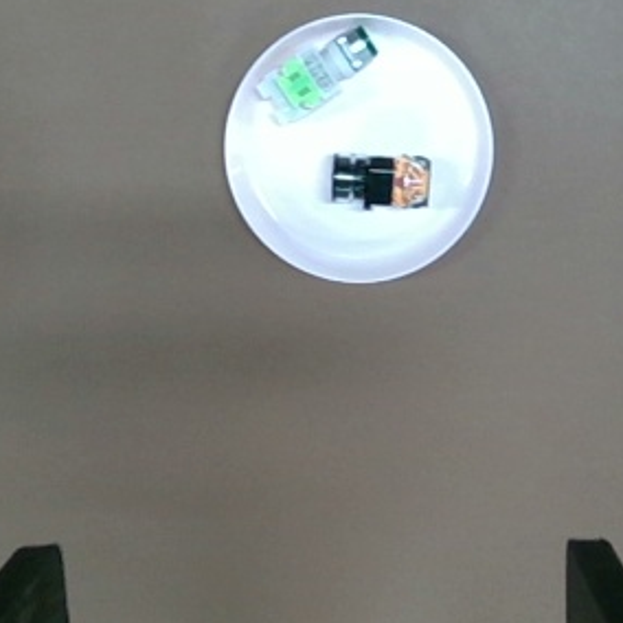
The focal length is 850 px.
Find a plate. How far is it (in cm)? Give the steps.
Pixel: (417, 102)
Endpoints: (224, 149), (492, 149)
Size in pixels = 492 - 224 = 268 px
Physical size ≈ 18.6 cm
Distance = focal length × physical size / size in pixels = 850 × 18.6 / 268 = 59.0 cm
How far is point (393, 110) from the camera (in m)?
0.595
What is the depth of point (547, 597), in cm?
65.5
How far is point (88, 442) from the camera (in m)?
0.647
